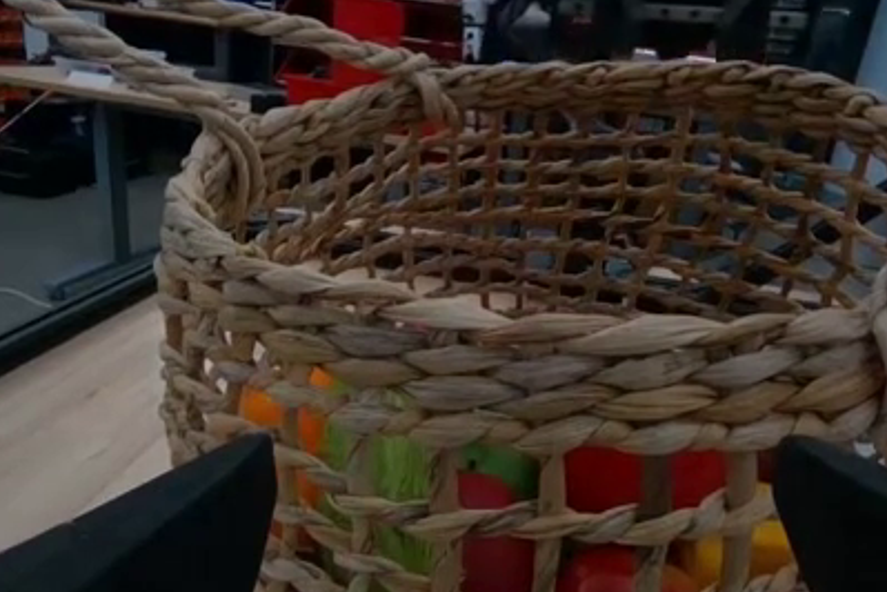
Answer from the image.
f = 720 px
How far to go forward till I'm level with the basket near (x=587, y=272) (centimeters)?
Around 29 cm forward.

Given the gripper's current pointing direction, how far ahead of the fingertips is the fruit near (x=603, y=470) (centimeters)?
Around 5 cm to go.

side-to-side offset of the basket near (x=587, y=272) from fingertips
(in centimeters)
Something like 5 cm to the right.

